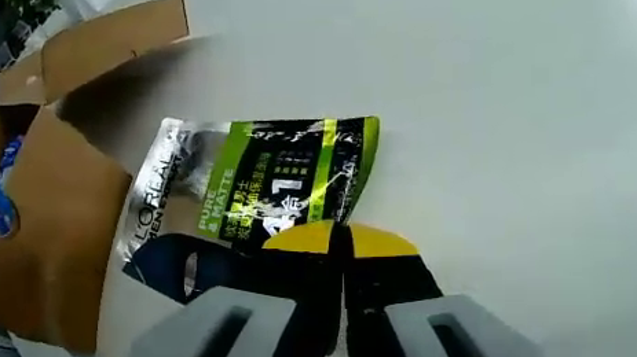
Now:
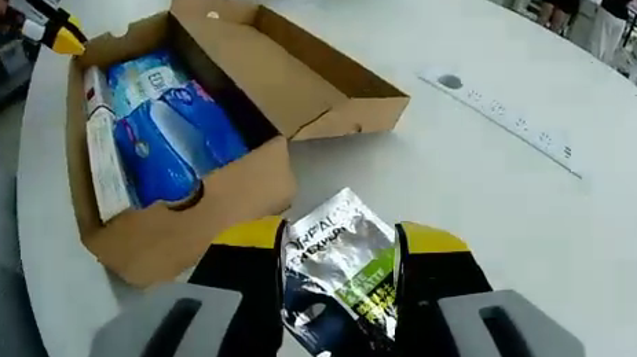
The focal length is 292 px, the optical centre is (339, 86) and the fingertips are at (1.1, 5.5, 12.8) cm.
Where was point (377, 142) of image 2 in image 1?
[187, 57]
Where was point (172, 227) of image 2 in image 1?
[28, 261]
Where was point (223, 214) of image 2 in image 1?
[52, 220]
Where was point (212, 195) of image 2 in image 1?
[22, 208]
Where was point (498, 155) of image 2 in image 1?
out of view
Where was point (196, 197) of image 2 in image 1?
[16, 221]
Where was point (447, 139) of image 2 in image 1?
[257, 3]
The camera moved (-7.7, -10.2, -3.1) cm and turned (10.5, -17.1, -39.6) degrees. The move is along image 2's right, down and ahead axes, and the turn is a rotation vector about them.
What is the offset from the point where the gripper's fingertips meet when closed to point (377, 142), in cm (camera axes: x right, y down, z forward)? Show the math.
In image 1: (187, 57)
Lens distortion: too large to triangulate
Depth ≈ 31.3 cm
Right of the camera = (x − centre x) × depth ÷ focal length = (377 − 339) × 31.3 ÷ 292 = 4.1 cm
Down from the camera = (y − centre y) × depth ÷ focal length = (142 − 86) × 31.3 ÷ 292 = 6.0 cm
Offset = (right, down, depth) − fingertips = (4.1, 6.0, 31.3) − (1.1, 5.5, 12.8) = (3.0, 0.5, 18.5) cm
Would closing now pinch that exact spot? no
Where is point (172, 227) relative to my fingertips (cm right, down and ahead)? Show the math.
In image 1: (28, 261)
Lens distortion: too large to triangulate
Depth ≈ 14.1 cm
Right of the camera ≈ -10.1 cm
Down from the camera ≈ 8.6 cm
Offset = (right, down, depth) − fingertips = (-10.1, 8.6, 14.1) − (1.1, 5.5, 12.8) = (-11.2, 3.1, 1.3) cm
Would closing now pinch that exact spot? no
